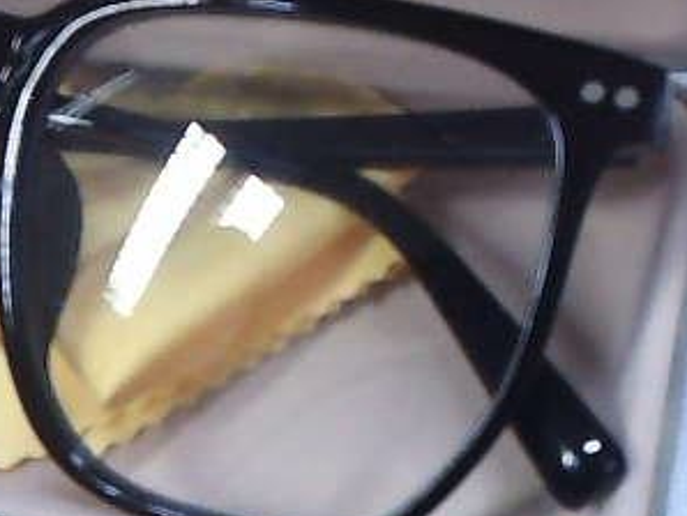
- Based on this photo, what's the distance between the temples located at (330,127) and the point at (512,44) in millimeters? Leave out the unit.
= 24
- Please tell me the depth of the point at (192,263) as seen from the camera. Give it in millimeters. Leave out the unit.
= 108
- Between the point at (257,194) and the yellow cloth located at (155,298), how far is it in millimeters? Leave out the unit.
= 15
- Find out if the yellow cloth located at (155,298) is farther than 200 millimetres from the camera
True or false?
= false
- please estimate depth for the temples located at (330,127)
Give it in millimeters. Leave out the unit.
= 111
- Please give distance of the point at (275,134) from the point at (667,494). Give it in millimeters. Leave out the unit.
= 54
- How far into the scene is the point at (512,44), counting from the camera in millimeters? Leave out the unit.
= 94
